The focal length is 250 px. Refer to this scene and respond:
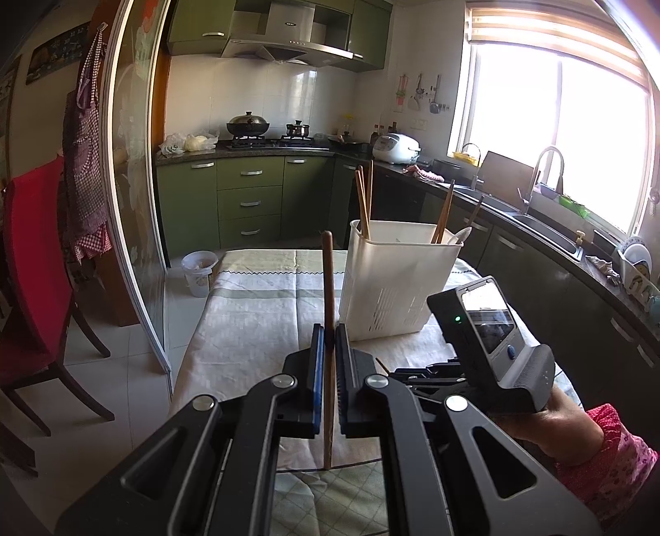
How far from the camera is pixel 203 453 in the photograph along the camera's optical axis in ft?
0.15

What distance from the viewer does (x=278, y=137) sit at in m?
1.97

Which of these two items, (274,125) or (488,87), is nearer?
(488,87)

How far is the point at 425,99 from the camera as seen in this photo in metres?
1.52

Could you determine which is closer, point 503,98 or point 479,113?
point 503,98

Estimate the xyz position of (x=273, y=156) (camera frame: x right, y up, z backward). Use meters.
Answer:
(-0.365, 0.764, -1.568)

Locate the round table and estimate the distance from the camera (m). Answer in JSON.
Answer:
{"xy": [256, 313], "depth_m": 0.374}

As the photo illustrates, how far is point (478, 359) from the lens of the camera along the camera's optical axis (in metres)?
0.15

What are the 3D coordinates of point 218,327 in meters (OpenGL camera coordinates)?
(-0.158, -0.082, -0.336)

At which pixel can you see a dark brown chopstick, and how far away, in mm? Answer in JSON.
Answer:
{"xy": [328, 289], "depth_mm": 139}

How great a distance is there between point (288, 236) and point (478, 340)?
190.1 cm

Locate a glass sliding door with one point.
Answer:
(136, 186)

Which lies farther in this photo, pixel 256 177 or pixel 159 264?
pixel 256 177

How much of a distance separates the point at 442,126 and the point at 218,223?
68.73 inches

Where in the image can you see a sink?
(549, 235)

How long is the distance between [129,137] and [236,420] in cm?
114.6

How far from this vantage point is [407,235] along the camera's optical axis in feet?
1.10

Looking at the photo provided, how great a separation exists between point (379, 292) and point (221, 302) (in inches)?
9.70

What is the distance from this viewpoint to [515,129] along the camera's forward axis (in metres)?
1.11

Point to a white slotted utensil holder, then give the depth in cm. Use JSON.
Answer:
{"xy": [392, 285], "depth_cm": 30.1}

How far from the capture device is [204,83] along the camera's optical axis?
55.80 inches

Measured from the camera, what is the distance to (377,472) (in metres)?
0.19
